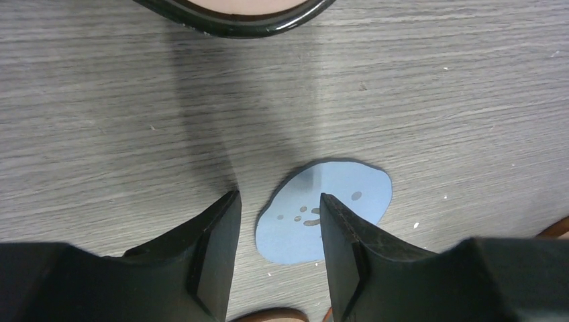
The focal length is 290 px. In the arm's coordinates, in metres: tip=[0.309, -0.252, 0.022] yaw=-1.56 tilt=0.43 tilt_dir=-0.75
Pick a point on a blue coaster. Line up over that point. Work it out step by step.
Blue coaster: pixel (287, 234)
Going straight down, the gripper lands at: (274, 189)
Error right in the picture ≈ 0.009 m
Error up in the picture ≈ -0.037 m
Picture right, in the arm's axes = (cos(yaw), sin(yaw)) = (cos(-1.56), sin(-1.56)) = (0.011, -1.000)
Picture up, in the arm's axes = (-sin(yaw), cos(yaw)) = (1.000, 0.011)
Move = error right * picture right + error up * picture up = 0.009 * (0.011, -1.000) + (-0.037) * (1.000, 0.011) = (-0.037, -0.009) m
Goal = tip + move = (0.309, -0.252) + (-0.037, -0.009) = (0.272, -0.261) m
Distance to move = sqrt((-0.037)^2 + (-0.009)^2) = 0.038 m
Lined up to begin with (within 0.02 m)? 0.038 >= 0.02, so no
